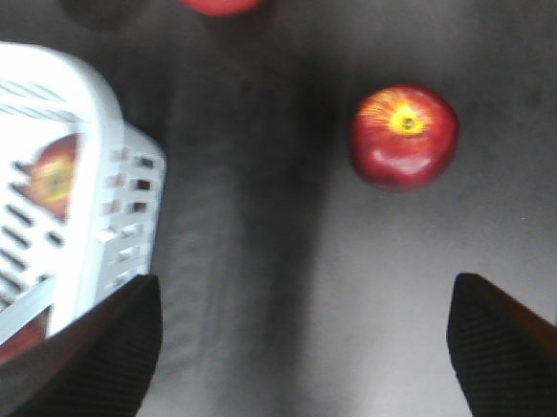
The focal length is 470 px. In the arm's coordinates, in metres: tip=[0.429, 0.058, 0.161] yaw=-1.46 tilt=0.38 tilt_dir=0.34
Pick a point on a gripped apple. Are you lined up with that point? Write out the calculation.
Gripped apple: pixel (405, 129)
Going straight down, the gripper lands at: (330, 231)
Offset right in the image ~ 0.049 m
Offset up in the image ~ 0.073 m
Image right, in the arm's axes = (cos(yaw), sin(yaw)) = (cos(-1.46), sin(-1.46)) = (0.111, -0.994)
Image up, in the arm's axes = (-sin(yaw), cos(yaw)) = (0.994, 0.111)
Move = offset right * image right + offset up * image up = 0.049 * (0.111, -0.994) + 0.073 * (0.994, 0.111) = (0.078, -0.041) m
Target = tip + move = (0.429, 0.058) + (0.078, -0.041) = (0.507, 0.017) m
Distance to move = sqrt(0.078**2 + (-0.041)**2) = 0.088 m
Lined up (within 0.02 m)? 0.088 >= 0.02, so no
